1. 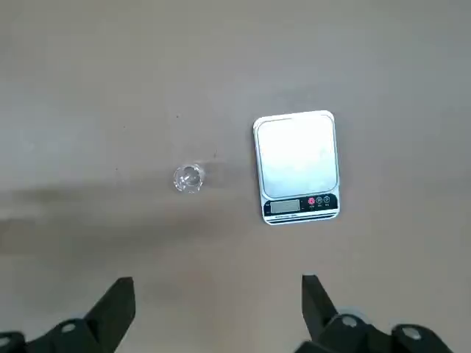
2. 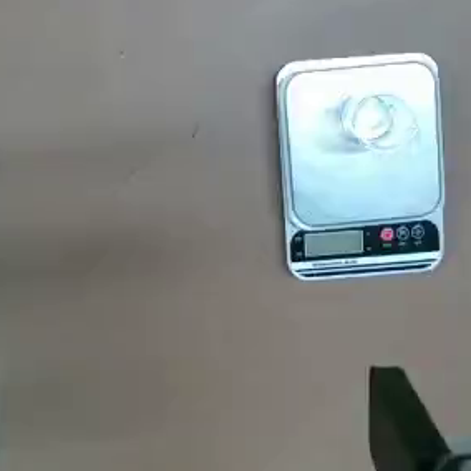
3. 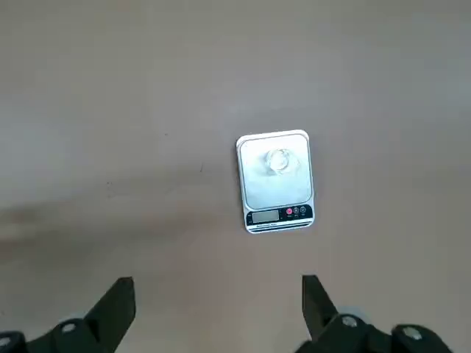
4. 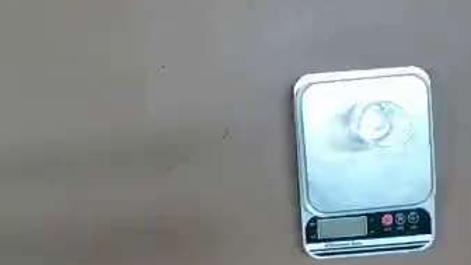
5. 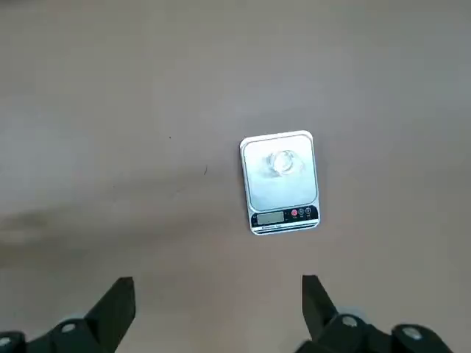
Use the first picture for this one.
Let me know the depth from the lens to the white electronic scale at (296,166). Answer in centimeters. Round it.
Its depth is about 51 centimetres.

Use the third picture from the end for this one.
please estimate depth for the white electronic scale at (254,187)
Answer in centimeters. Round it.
57 centimetres.

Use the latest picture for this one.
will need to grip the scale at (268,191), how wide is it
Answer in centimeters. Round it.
14 centimetres or so.

